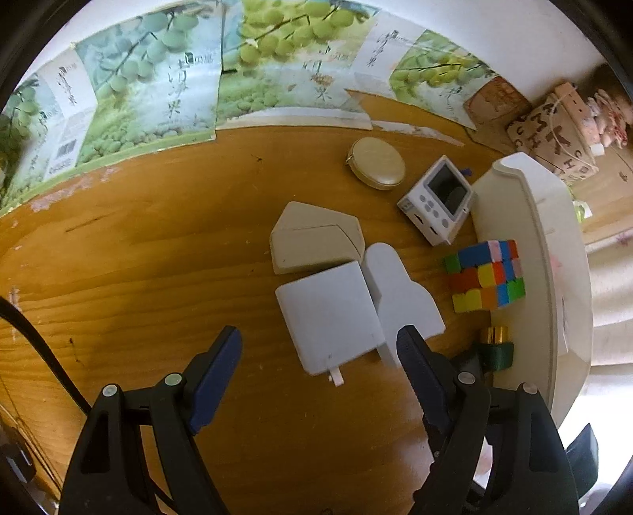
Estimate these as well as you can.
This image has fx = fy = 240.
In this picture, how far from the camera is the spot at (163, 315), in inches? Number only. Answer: 5.4
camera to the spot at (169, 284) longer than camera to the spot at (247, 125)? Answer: Nope
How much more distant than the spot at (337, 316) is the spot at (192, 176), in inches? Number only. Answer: 0.9
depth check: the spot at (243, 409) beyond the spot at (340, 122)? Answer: Nope
